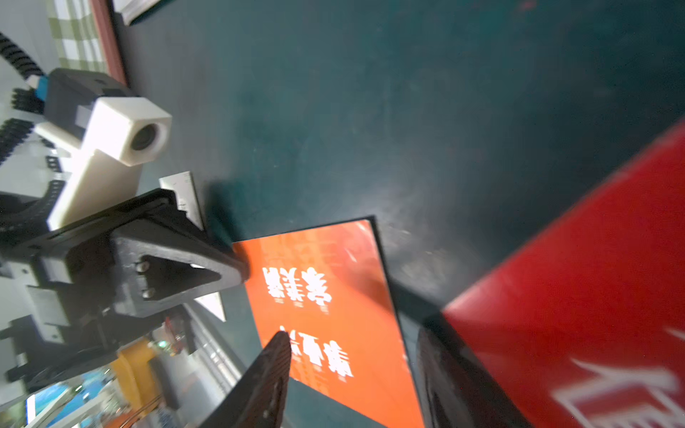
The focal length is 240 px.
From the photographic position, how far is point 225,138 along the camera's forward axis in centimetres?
16.4

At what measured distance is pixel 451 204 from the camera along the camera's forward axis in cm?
8.1

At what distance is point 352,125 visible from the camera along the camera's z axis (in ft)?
0.33

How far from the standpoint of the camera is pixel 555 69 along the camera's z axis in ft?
0.20

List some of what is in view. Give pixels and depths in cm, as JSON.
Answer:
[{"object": "red card", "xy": [592, 296], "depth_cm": 6.3}]

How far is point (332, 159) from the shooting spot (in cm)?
11.0

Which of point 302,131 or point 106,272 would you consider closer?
point 302,131

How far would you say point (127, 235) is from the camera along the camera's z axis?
15.3 centimetres

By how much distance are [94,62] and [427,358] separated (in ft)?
1.54

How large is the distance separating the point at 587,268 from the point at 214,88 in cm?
20.1

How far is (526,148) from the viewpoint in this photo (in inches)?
2.61

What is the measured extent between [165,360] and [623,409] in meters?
0.70

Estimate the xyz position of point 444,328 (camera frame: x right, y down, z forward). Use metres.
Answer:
(0.038, 0.042, 0.092)

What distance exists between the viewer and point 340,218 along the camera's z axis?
4.50 inches

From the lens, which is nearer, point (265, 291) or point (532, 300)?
point (532, 300)

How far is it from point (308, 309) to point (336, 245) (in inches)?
1.99

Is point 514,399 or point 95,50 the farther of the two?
point 95,50

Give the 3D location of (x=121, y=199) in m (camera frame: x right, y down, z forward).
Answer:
(-0.160, -0.007, 0.171)
